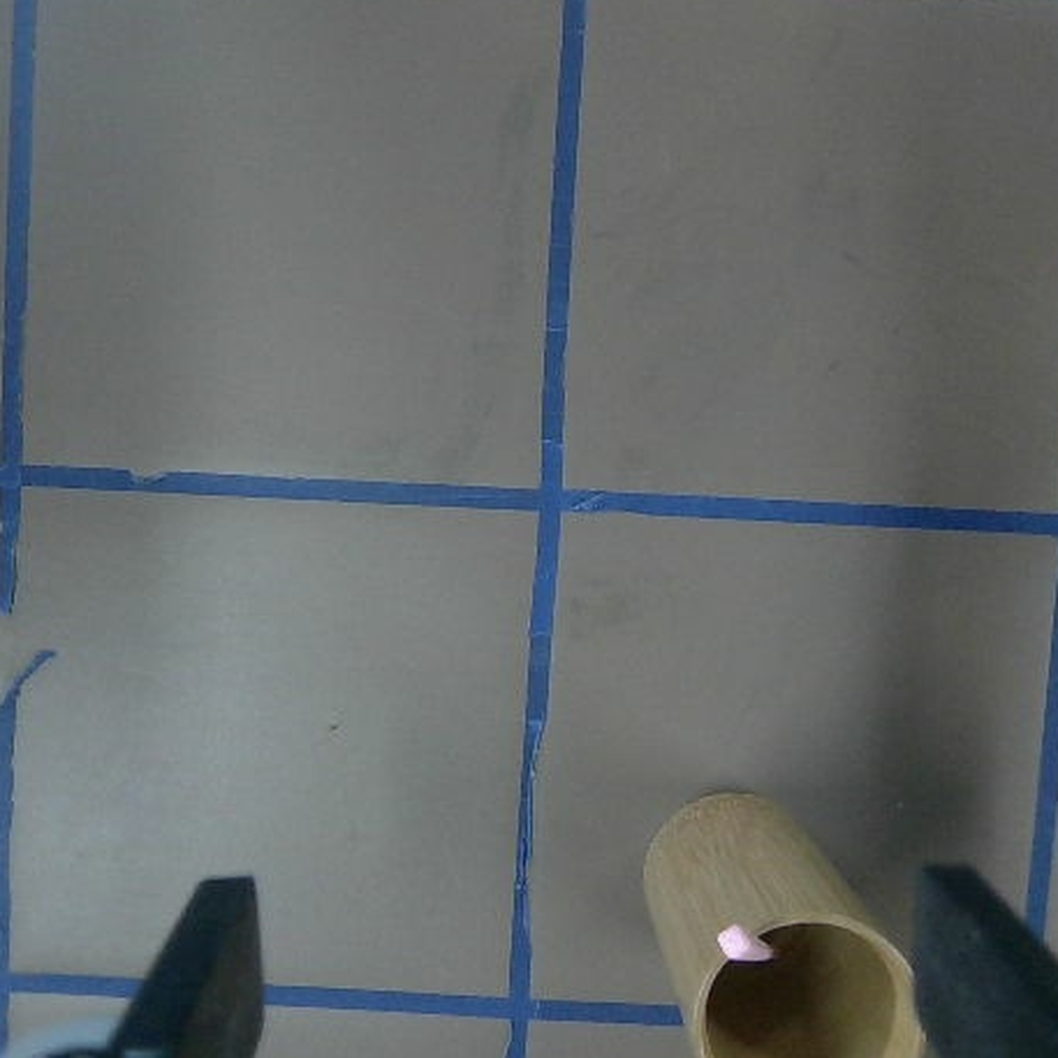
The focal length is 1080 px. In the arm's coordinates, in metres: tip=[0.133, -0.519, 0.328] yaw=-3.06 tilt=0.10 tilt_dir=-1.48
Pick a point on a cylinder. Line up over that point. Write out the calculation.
Cylinder: pixel (730, 862)
Where the gripper would land: (531, 627)
Offset right in the image ≈ 0.074 m
Offset up in the image ≈ -0.086 m
Image right, in the arm's axes = (cos(yaw), sin(yaw)) = (cos(-3.06), sin(-3.06)) = (-0.997, -0.082)
Image up, in the arm's axes = (-sin(yaw), cos(yaw)) = (0.082, -0.997)
Move = offset right × image right + offset up × image up = 0.074 × (-0.997, -0.082) + (-0.086) × (0.082, -0.997) = (-0.081, 0.080) m
Goal = tip + move = (0.133, -0.519) + (-0.081, 0.080) = (0.052, -0.439) m
Distance to move = √((-0.081)² + 0.080²) = 0.114 m
Lined up already (within 0.02 m)? 0.114 ≥ 0.02, so no
